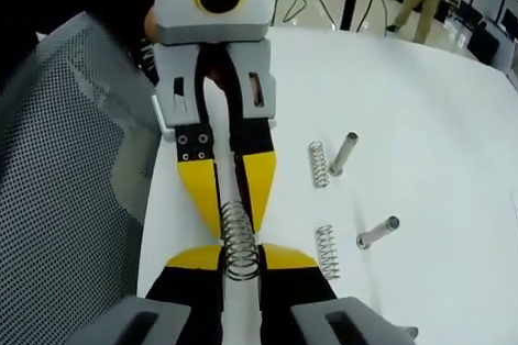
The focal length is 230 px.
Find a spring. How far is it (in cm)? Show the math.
Location: (239, 235)
Edges: (223, 243), (255, 239)
Size in pixels = sqrt((255 - 223)**2 + (243 - 239)**2) = 32 px
Actual size ~ 1.8 cm
Distance from the camera = focal length * actual size / size in pixels = 230 * 1.8 / 32 = 12.9 cm
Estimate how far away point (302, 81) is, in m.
0.339
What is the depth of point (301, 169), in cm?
24.5
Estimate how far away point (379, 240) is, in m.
0.186
